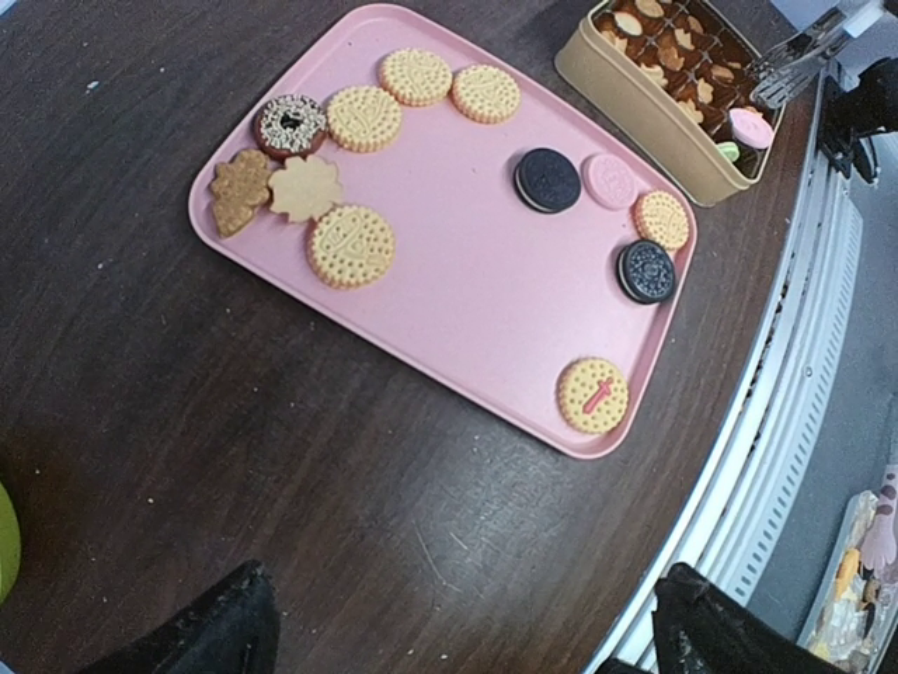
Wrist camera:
Would the fingertips end up short of the pink tray at (497, 294) if the gripper moved forward exactly 120 millimetres? Reply YES or NO. -> YES
In the photo, which way is away from the pink cookie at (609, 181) for the gripper, vertically speaking? -> down
If the pink tray at (497, 294) had to go to where the pink cookie at (609, 181) is, what would the move be in the camera's left/right, up/down and forward/back directions? -> right by 85 millimetres / up by 87 millimetres / forward by 28 millimetres
